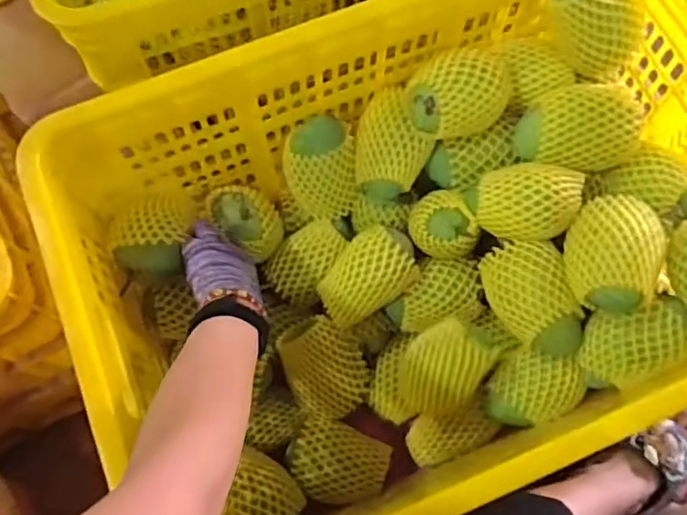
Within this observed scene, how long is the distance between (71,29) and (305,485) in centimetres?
49.6

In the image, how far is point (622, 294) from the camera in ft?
1.635

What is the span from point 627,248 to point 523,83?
197mm

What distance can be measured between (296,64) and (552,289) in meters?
0.313

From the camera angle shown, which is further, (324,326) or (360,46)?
(324,326)

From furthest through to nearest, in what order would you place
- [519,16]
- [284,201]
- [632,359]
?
[284,201] > [519,16] > [632,359]

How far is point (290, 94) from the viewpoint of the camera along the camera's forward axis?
0.568 meters

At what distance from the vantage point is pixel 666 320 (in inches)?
20.14

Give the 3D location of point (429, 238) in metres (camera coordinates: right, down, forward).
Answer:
(0.087, -0.019, 0.594)

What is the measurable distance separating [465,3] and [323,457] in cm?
46.8

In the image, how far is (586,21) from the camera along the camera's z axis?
0.543m

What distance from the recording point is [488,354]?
1.797 ft

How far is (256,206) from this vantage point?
631 mm

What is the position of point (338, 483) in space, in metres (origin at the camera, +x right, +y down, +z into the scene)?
(-0.005, 0.235, 0.590)

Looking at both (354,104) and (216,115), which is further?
(354,104)

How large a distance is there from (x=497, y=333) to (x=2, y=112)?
621 mm

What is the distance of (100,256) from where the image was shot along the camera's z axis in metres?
0.544

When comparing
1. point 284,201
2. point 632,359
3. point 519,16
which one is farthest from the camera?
point 284,201

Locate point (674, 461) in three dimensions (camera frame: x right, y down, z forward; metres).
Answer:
(0.337, 0.208, 0.576)

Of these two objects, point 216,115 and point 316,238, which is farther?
point 316,238

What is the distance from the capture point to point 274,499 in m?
0.566

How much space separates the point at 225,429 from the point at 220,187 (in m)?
0.356

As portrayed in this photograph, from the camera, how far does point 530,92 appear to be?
594 millimetres
